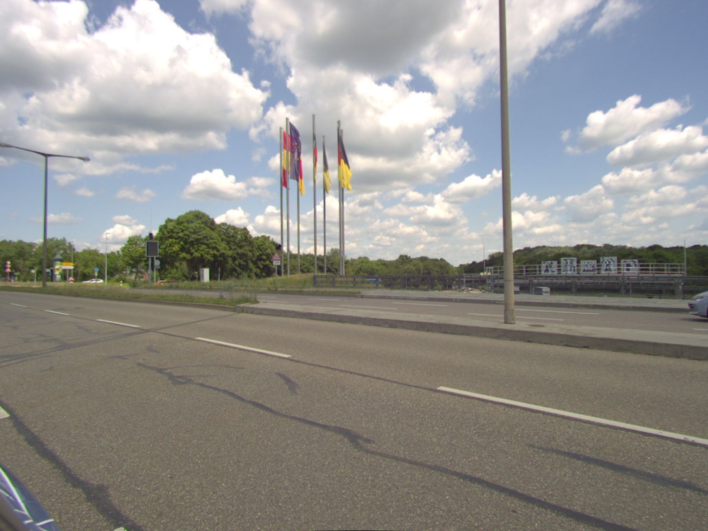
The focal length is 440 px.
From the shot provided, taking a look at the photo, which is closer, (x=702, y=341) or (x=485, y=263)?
(x=702, y=341)

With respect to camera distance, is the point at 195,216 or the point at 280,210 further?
the point at 195,216

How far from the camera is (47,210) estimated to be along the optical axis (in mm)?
32795

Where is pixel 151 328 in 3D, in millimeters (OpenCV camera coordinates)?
(-4895, 1484, 10722)

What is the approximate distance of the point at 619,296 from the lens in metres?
21.5

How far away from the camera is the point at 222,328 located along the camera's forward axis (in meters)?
10.4

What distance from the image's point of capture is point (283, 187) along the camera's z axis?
55.9 meters

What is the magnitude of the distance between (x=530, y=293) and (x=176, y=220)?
61661 millimetres

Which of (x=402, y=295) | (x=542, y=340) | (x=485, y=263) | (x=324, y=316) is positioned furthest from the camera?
(x=485, y=263)

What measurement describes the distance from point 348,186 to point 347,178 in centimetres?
103

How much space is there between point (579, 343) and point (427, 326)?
3030 millimetres

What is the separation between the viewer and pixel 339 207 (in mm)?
54035

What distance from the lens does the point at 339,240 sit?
5391 cm

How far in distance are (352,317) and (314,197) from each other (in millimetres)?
42437

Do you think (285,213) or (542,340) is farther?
(285,213)

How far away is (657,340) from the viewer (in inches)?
263

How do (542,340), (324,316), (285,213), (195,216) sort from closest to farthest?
(542,340) < (324,316) < (285,213) < (195,216)

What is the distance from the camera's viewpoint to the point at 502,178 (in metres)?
9.03

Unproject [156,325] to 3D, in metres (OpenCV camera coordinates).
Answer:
(-5.00, 1.48, 11.24)

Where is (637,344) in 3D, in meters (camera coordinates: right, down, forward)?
(4.42, 1.20, 6.84)

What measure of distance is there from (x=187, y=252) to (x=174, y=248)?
7382mm

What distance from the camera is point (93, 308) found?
60.0 ft

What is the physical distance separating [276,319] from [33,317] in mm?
9126
